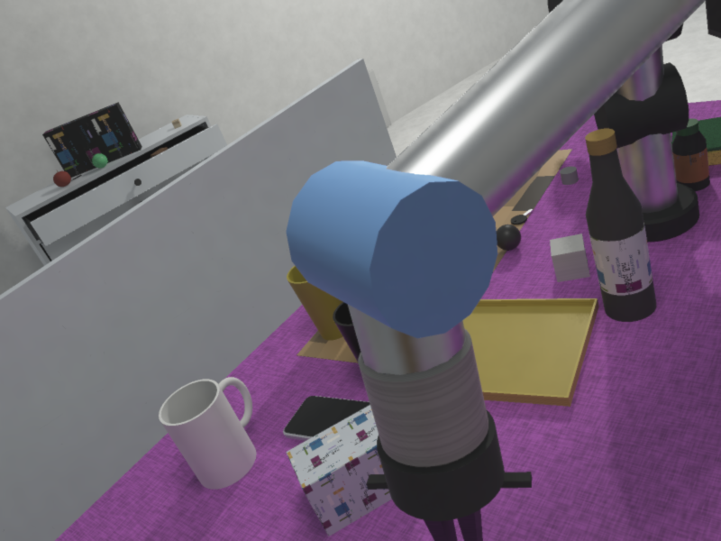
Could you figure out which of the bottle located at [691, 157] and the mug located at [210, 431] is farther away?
the bottle
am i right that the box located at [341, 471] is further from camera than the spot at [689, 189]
no
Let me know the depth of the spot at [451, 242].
0.356 meters
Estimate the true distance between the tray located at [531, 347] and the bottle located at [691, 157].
0.401 meters
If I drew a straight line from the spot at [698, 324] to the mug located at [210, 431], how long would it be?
0.567 meters
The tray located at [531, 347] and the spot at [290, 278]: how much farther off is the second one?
0.145 meters
